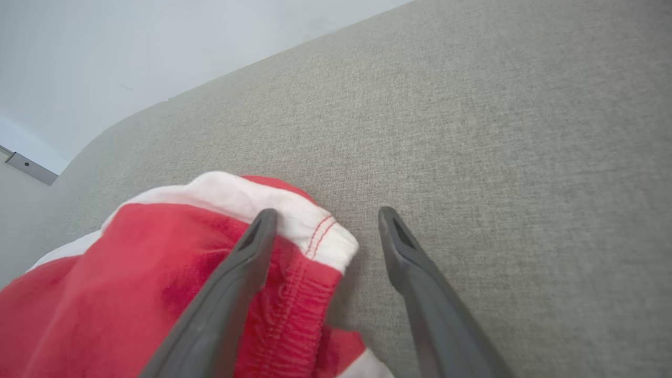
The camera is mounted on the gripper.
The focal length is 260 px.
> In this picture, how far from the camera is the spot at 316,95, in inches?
I'd say 7.8 in.
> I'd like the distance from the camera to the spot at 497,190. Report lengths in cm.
About 10.5 cm from the camera.
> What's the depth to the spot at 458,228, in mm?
That's 104 mm.
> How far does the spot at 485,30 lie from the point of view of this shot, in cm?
The spot at 485,30 sits about 16.3 cm away.
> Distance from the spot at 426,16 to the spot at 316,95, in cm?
11.5 cm or so.
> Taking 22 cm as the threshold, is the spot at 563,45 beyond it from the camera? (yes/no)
No.
